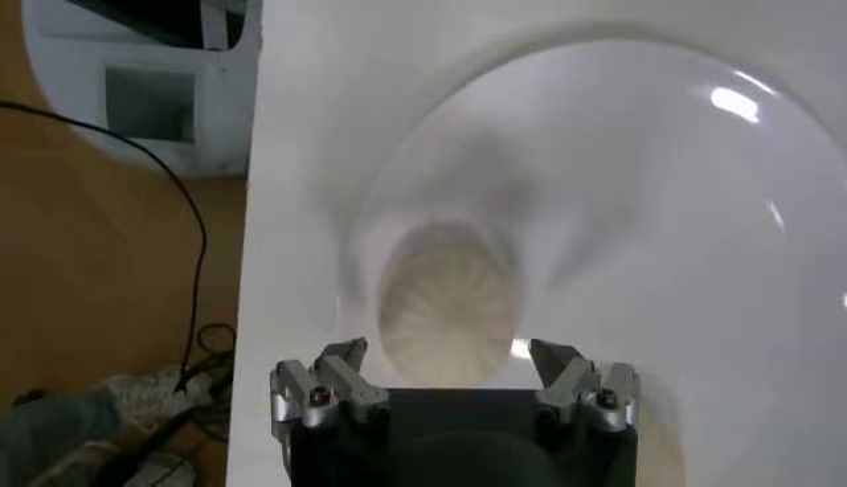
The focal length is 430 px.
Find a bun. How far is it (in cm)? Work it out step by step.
Pixel: (446, 303)
Edges: (380, 316), (514, 316)
Apparent size = 514 - 380 = 134 px
Actual size ≈ 7.2 cm
Distance = focal length · actual size / apparent size = 430 · 7.2 / 134 = 23.1 cm
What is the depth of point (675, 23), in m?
0.265
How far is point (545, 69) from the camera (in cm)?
24.5
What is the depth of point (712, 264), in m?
0.264
